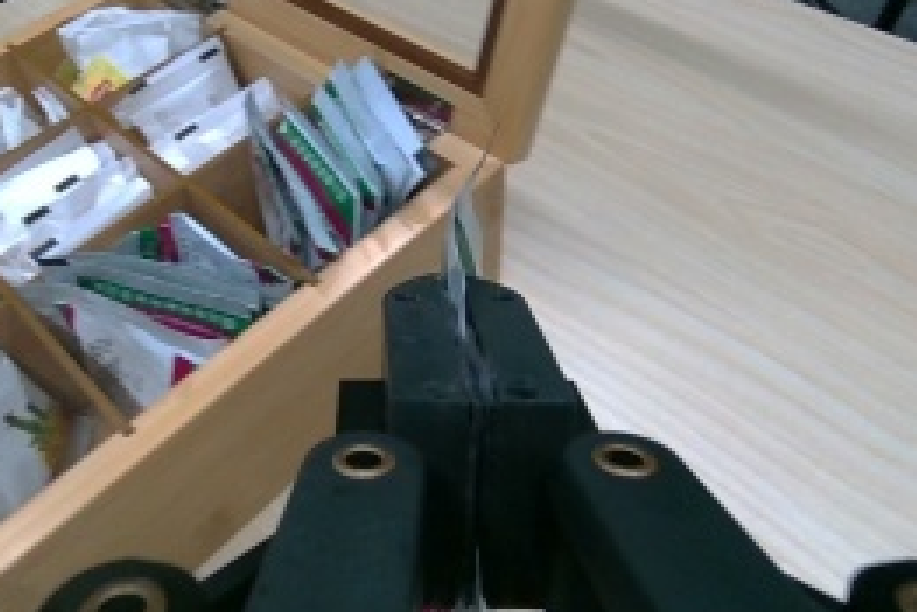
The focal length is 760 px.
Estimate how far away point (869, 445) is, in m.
0.266
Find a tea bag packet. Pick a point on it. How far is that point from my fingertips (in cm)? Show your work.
Where the fingertips would meet: at (440, 330), depth ≈ 11.2 cm
Tea bag packet: at (120, 40), depth ≈ 34.2 cm
Ahead = object depth − fingertip depth = 34.2 − 11.2 = 23.0 cm
Right of the fingertips ≈ -12.6 cm
Down from the fingertips ≈ -11.7 cm
Straight-line distance = √(ahead² + right² + down²) = √(23.0² + (-12.6)² + (-11.7)²) = 28.7 cm
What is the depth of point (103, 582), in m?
0.058
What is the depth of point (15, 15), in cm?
50.7
